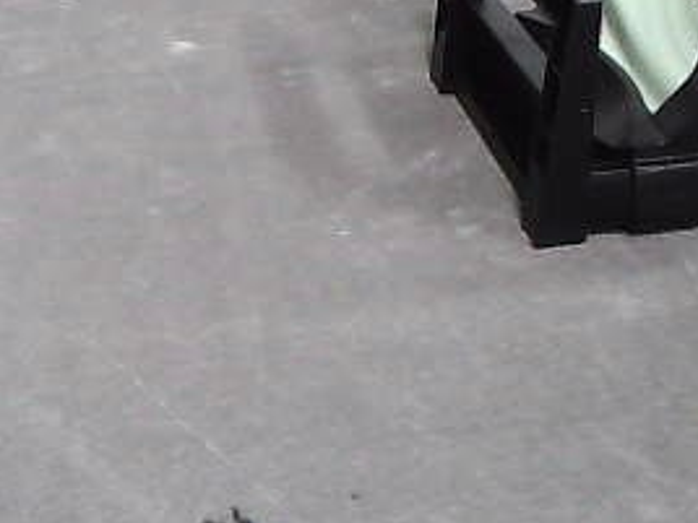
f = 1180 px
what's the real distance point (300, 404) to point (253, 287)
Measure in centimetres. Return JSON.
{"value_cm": 5.3}
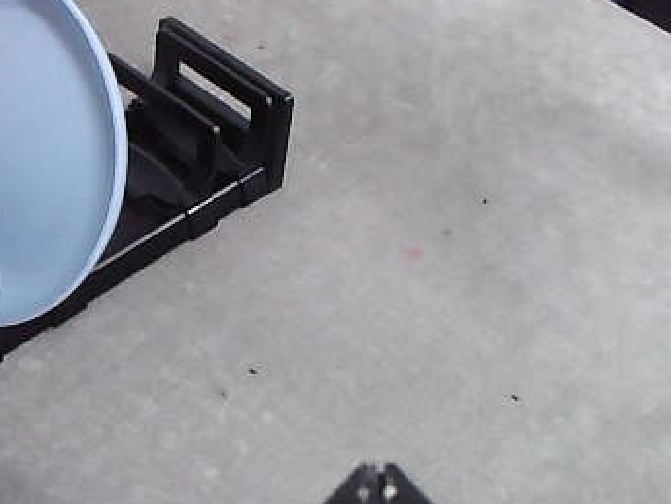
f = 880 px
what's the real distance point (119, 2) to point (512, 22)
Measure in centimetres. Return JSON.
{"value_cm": 37.0}
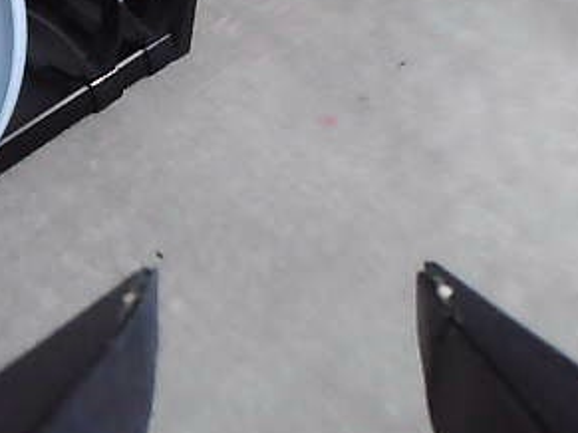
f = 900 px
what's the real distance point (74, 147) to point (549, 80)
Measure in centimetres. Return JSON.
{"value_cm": 35.6}
